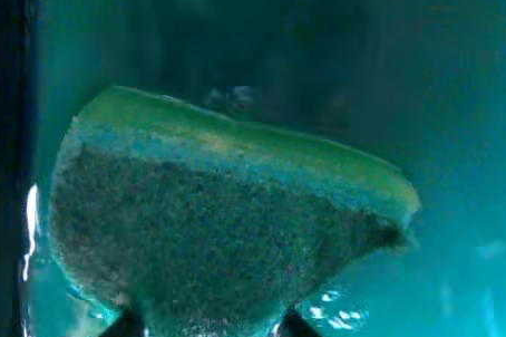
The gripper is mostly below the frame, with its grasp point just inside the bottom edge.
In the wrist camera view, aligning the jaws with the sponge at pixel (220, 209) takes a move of 0.3 cm to the right and 3.7 cm up.
